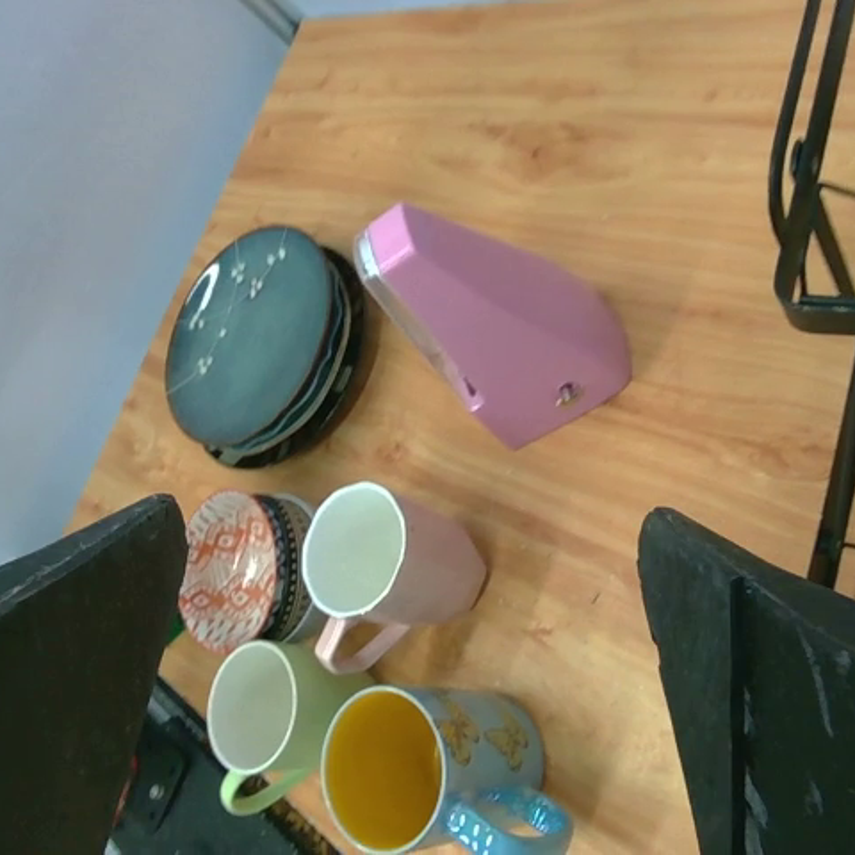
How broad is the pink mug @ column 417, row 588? For the pink mug @ column 417, row 588, the width is 10 centimetres.
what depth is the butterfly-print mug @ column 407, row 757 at Looking through the camera, the butterfly-print mug @ column 407, row 757 is about 46 centimetres away.
